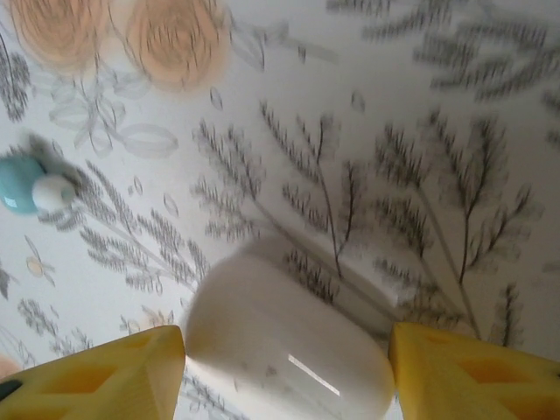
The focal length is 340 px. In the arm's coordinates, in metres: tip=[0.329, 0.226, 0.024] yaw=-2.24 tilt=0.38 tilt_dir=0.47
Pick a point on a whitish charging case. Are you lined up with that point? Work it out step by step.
Whitish charging case: at (280, 342)
Spot straight below the gripper: (286, 339)
Gap right in the image ≈ 0.000 m
Gap up in the image ≈ 0.002 m
Image right, in the arm's axes = (cos(yaw), sin(yaw)) = (cos(-2.24), sin(-2.24)) = (-0.620, -0.784)
Image up, in the arm's axes = (-sin(yaw), cos(yaw)) = (0.784, -0.620)
Move = gap right · image right + gap up · image up = 0.000 · (-0.620, -0.784) + 0.002 · (0.784, -0.620) = (0.002, -0.001) m
New position = tip + move = (0.329, 0.226) + (0.002, -0.001) = (0.331, 0.225) m
Distance to move = √(0.002² + (-0.001)²) = 0.002 m
Lined up (within 0.02 m)? 0.002 < 0.02, so yes
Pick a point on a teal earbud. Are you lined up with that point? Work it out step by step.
Teal earbud: at (26, 185)
Spot straight below the gripper: (286, 339)
Gap right in the image ≈ -0.091 m
Gap up in the image ≈ 0.038 m
Image right, in the arm's axes = (cos(yaw), sin(yaw)) = (cos(-2.24), sin(-2.24)) = (-0.620, -0.784)
Image up, in the arm's axes = (-sin(yaw), cos(yaw)) = (0.784, -0.620)
Move = gap right · image right + gap up · image up = -0.091 · (-0.620, -0.784) + 0.038 · (0.784, -0.620) = (0.086, 0.048) m
New position = tip + move = (0.329, 0.226) + (0.086, 0.048) = (0.415, 0.274) m
Distance to move = √(0.086² + 0.048²) = 0.098 m
Lined up (within 0.02 m)? 0.098 ≥ 0.02, so no
